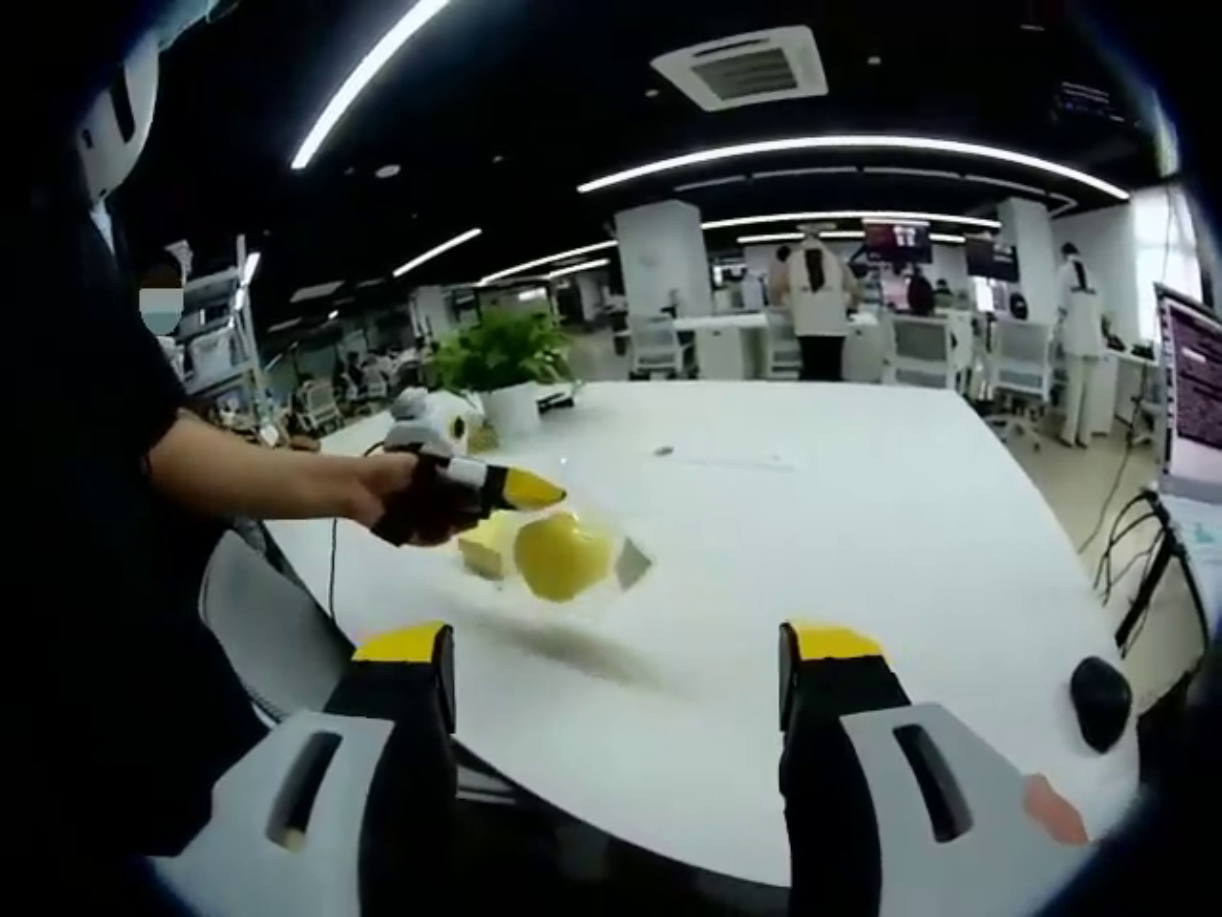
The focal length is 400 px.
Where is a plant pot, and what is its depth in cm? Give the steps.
Position in the image: (510, 409)
Endpoints: (487, 419), (538, 407)
Span in the image = √((538 - 487)² + (419 - 407)²) = 52 px
Real span ≈ 13.0 cm
Depth = focal length · real span / span in the image = 400 · 13.0 / 52 = 100.0 cm
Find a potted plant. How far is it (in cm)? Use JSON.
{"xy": [499, 358], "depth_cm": 89.0}
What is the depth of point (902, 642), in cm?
25.5
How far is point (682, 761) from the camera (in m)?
0.216
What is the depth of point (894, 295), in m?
2.476
